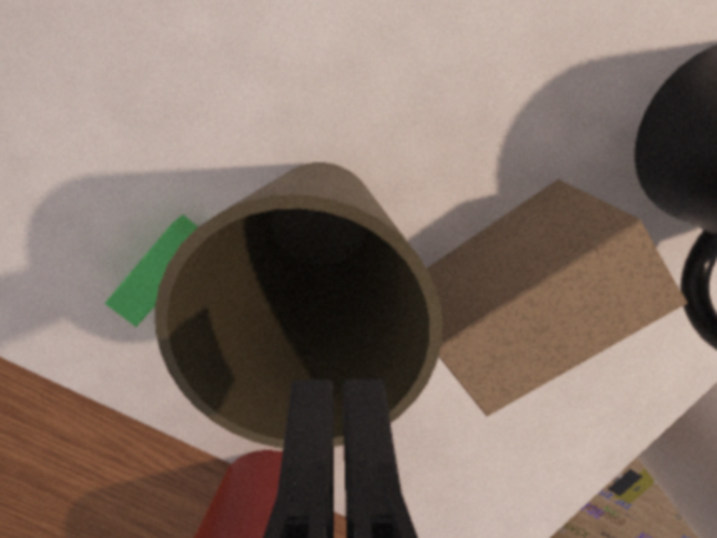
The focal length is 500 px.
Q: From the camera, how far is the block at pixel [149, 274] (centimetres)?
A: I'd say 20.9 centimetres.
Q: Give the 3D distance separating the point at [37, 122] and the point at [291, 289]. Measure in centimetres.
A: The distance is about 12.7 centimetres.
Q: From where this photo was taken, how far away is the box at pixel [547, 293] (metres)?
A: Its depth is about 0.163 metres.
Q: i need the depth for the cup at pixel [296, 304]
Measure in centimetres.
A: It's about 19.0 centimetres away.
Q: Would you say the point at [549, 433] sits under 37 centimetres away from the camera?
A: yep
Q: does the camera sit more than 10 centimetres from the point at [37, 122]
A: yep
